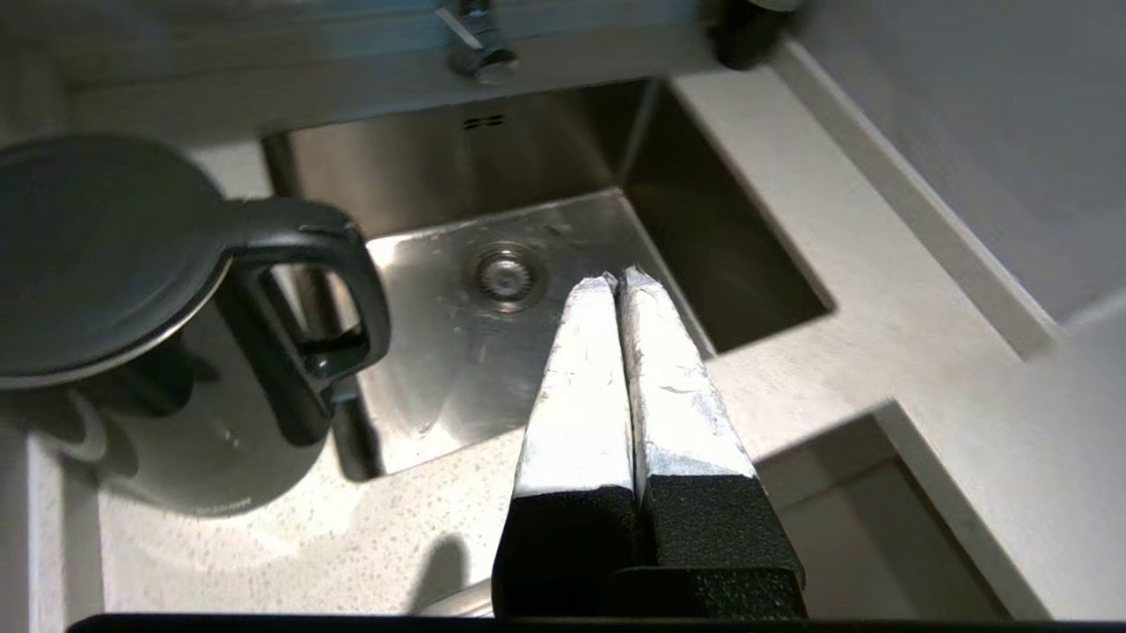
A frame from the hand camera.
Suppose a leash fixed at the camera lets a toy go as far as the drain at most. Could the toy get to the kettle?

yes

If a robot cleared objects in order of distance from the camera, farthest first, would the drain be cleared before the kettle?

yes

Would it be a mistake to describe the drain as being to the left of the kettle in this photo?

yes

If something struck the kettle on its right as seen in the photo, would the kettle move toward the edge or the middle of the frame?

the edge

